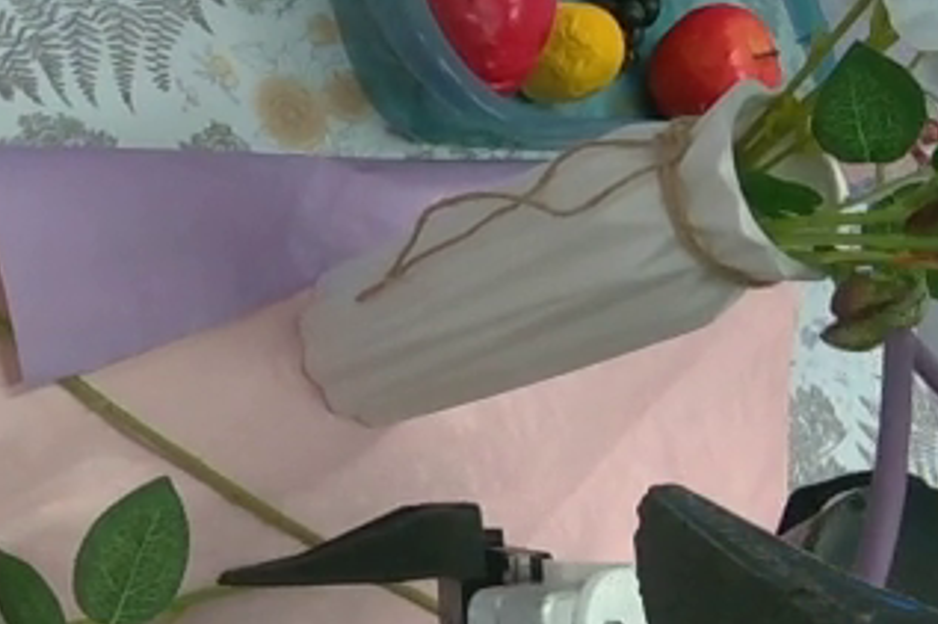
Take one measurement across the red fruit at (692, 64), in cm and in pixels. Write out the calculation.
Physical span ≈ 7.9 cm
Edge pixels: (648, 80), (773, 35)
Apparent span = sqrt((773 - 648)^2 + (80 - 35)^2) = 133 px
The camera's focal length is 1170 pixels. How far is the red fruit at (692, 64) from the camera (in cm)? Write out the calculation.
Depth = focal length * physical span / apparent span = 1170 * 7.9 / 133 = 69.5 cm
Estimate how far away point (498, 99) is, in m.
0.550
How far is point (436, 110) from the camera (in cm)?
58.7
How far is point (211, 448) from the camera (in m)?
0.513
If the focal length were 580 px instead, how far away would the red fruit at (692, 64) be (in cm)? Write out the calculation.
Depth = focal length * physical span / apparent span = 580 * 7.9 / 133 = 34.5 cm
